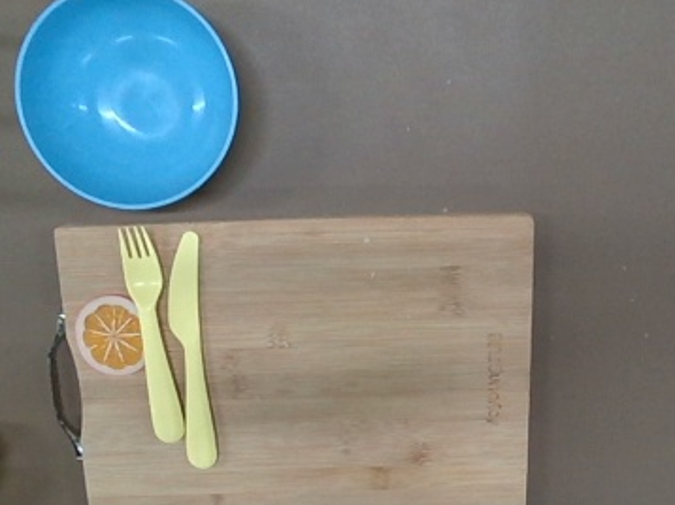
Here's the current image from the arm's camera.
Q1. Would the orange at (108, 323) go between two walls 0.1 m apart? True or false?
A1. true

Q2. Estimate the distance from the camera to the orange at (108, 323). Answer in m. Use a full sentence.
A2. The picture puts the orange at (108, 323) at a depth of 0.508 m.

